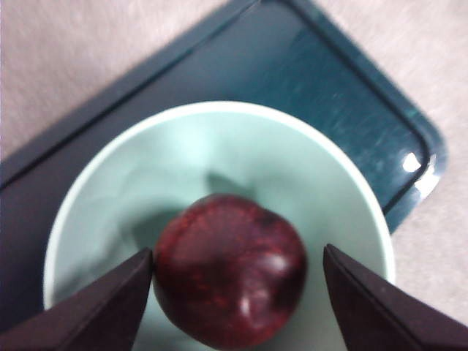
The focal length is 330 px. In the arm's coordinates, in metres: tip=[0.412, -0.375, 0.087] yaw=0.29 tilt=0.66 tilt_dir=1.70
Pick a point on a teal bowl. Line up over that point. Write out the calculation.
Teal bowl: pixel (102, 189)
Going straight down, the gripper lands at: (242, 255)
Offset right in the image ~ -0.054 m
Offset up in the image ~ 0.025 m
Image right, in the arm's axes = (cos(yaw), sin(yaw)) = (cos(0.29), sin(0.29)) = (0.958, 0.286)
Image up, in the arm's axes = (-sin(yaw), cos(yaw)) = (-0.286, 0.958)
Move = offset right * image right + offset up * image up = -0.054 * (0.958, 0.286) + 0.025 * (-0.286, 0.958) = (-0.059, 0.009) m
Target = tip + move = (0.412, -0.375) + (-0.059, 0.009) = (0.353, -0.366) m
Distance to move = sqrt((-0.059)**2 + 0.009**2) = 0.060 m
Lined up to begin with (within 0.02 m)? 0.060 >= 0.02, so no
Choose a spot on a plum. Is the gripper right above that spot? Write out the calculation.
Plum: pixel (230, 270)
Going straight down, the gripper lands at: (242, 255)
Offset right in the image ~ -0.007 m
Offset up in the image ~ -0.006 m
Image right, in the arm's axes = (cos(yaw), sin(yaw)) = (cos(0.29), sin(0.29)) = (0.958, 0.286)
Image up, in the arm's axes = (-sin(yaw), cos(yaw)) = (-0.286, 0.958)
Move = offset right * image right + offset up * image up = -0.007 * (0.958, 0.286) + (-0.006) * (-0.286, 0.958) = (-0.005, -0.008) m
Target = tip + move = (0.412, -0.375) + (-0.005, -0.008) = (0.407, -0.383) m
Distance to move = sqrt((-0.005)**2 + (-0.008)**2) = 0.009 m
Lined up (within 0.02 m)? 0.009 < 0.02, so yes
